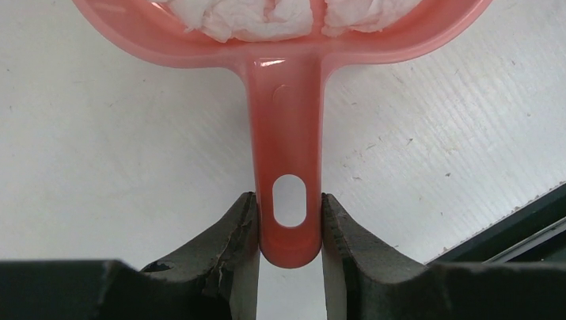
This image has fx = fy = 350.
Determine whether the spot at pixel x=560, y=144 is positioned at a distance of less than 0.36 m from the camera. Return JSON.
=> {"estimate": true}
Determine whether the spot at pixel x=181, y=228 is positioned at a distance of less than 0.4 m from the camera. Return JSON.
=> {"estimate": true}
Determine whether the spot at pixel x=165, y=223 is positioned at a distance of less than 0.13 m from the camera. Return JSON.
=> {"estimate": false}
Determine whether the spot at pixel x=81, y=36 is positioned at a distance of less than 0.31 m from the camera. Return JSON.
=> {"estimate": true}
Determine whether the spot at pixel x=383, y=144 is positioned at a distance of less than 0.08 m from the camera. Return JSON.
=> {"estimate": false}
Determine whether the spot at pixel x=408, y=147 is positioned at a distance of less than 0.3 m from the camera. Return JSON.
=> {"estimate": true}
